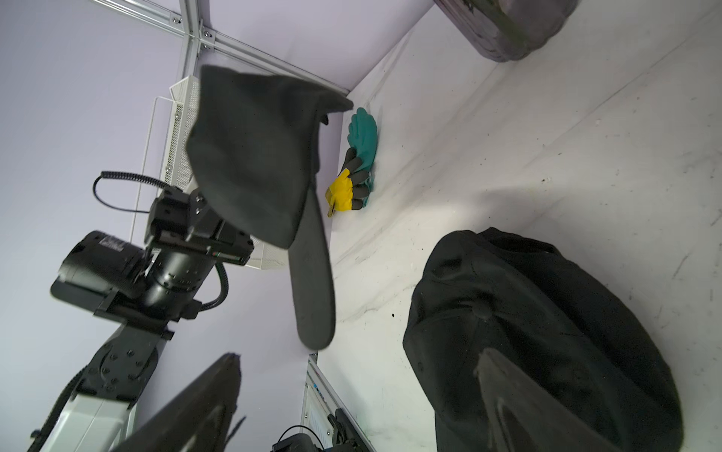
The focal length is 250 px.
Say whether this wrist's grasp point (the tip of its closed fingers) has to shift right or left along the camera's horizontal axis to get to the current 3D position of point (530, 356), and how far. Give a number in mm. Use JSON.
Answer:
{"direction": "right", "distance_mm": 125}

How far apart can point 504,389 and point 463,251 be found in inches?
6.17

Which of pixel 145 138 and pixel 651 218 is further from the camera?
pixel 145 138

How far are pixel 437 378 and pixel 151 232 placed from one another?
0.303 m

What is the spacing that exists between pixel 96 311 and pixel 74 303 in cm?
2.4

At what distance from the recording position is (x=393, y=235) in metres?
0.453

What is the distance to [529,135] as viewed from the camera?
268mm

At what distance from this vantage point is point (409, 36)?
0.498m

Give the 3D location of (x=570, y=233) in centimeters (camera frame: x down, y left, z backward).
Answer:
(1.0, -19.1, -22.5)

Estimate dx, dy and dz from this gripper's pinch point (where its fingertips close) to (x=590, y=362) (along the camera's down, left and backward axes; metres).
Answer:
(0.029, -0.141, -0.058)

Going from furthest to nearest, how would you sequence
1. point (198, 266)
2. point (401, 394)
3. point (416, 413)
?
point (401, 394)
point (416, 413)
point (198, 266)

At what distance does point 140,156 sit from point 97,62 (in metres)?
0.186

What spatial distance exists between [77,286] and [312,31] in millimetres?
589

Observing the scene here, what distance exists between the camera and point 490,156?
30.5 centimetres

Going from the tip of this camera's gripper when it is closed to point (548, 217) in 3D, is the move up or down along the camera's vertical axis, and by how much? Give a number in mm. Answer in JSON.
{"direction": "up", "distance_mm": 54}

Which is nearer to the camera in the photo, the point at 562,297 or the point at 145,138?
the point at 562,297

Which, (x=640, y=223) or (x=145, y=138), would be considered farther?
(x=145, y=138)

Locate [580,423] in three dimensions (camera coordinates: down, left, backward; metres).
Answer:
(0.046, -0.054, -0.061)

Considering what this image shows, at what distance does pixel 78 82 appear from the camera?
0.504 metres

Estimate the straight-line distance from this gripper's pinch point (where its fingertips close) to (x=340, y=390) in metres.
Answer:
0.537

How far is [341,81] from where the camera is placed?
2.367 feet

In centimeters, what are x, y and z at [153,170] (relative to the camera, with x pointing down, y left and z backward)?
(-10.4, 44.2, -55.1)

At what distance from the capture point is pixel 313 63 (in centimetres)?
66.8

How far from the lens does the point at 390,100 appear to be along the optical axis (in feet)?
1.723

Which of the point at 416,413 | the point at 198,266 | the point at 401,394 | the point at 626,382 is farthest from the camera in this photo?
the point at 401,394

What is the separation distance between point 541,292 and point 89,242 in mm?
434

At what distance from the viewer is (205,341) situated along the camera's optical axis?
1.993ft
